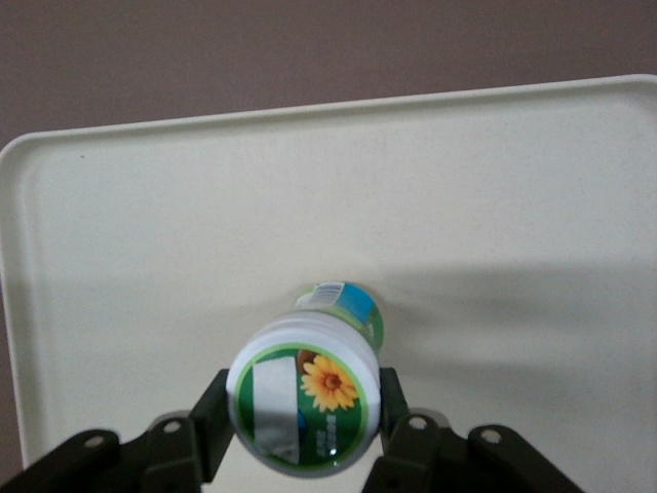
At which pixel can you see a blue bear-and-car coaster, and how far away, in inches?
Not in this picture
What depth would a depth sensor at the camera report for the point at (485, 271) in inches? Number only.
8.0
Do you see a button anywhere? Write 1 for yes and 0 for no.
0
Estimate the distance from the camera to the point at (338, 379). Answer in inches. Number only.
5.1
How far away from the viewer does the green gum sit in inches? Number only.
5.1
